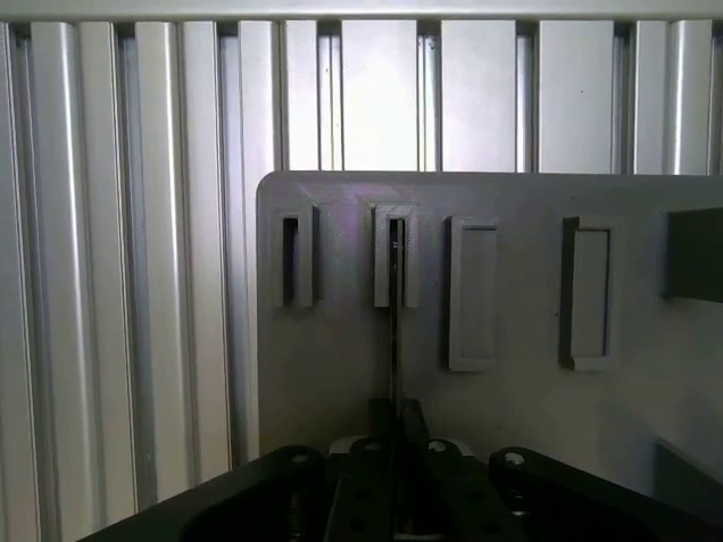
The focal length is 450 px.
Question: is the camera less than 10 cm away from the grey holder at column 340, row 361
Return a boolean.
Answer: False

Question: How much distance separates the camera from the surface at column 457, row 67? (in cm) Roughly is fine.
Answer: About 18 cm

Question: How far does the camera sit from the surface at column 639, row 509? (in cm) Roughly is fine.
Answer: About 8 cm

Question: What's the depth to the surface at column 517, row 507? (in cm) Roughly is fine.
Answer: About 10 cm

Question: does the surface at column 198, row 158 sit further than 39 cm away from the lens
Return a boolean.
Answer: False

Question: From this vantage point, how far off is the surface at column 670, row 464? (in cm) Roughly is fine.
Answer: About 17 cm

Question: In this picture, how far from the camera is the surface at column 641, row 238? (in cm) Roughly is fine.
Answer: About 18 cm

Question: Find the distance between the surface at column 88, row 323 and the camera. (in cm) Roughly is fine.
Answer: About 18 cm

